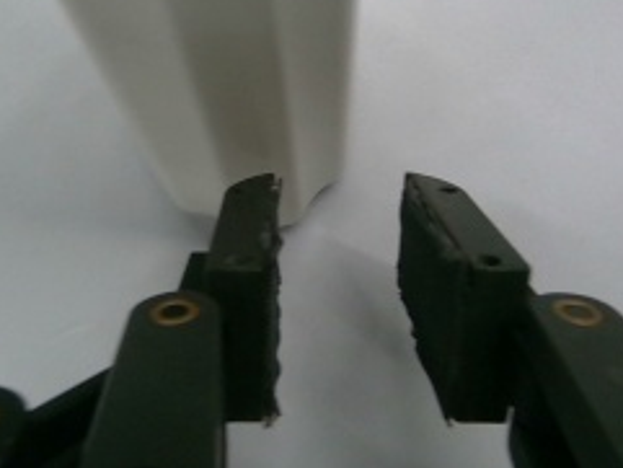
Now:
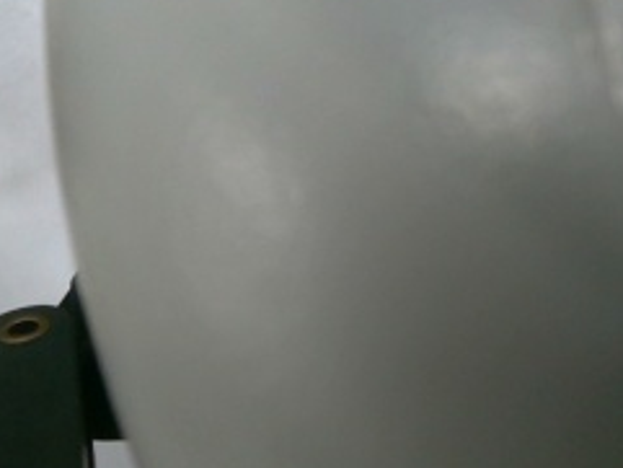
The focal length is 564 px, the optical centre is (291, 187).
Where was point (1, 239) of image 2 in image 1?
out of view
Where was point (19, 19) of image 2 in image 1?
out of view
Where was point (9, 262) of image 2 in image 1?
out of view
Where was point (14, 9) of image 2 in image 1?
out of view
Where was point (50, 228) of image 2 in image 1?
out of view
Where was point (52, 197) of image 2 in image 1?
out of view
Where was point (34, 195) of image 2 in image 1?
out of view
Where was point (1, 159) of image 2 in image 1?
out of view
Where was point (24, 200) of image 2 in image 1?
out of view
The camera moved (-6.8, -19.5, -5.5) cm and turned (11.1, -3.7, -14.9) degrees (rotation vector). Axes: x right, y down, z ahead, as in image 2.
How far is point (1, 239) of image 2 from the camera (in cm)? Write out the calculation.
Match in image 1: out of view, so can't triangulate
Estimated depth: about 33.4 cm
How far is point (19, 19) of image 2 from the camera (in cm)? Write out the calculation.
Match in image 1: out of view, so can't triangulate
Estimated depth: about 46.5 cm
